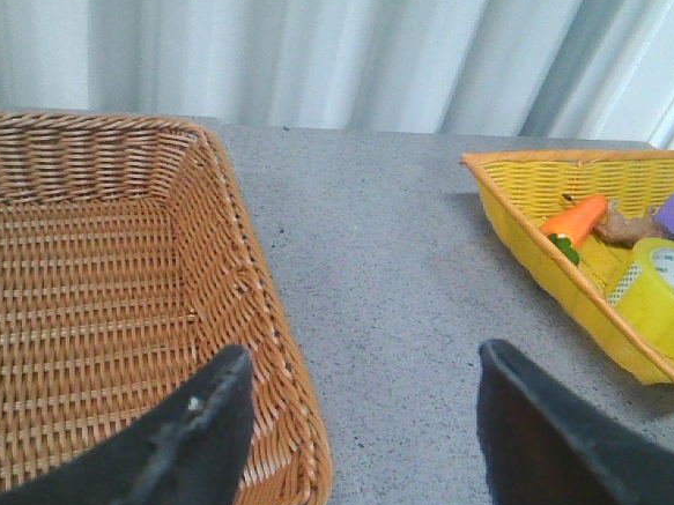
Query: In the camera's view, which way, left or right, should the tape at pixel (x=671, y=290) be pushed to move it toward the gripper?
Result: left
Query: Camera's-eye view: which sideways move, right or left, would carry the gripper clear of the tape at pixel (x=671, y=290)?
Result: left
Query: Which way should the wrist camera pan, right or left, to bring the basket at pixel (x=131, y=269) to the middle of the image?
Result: left
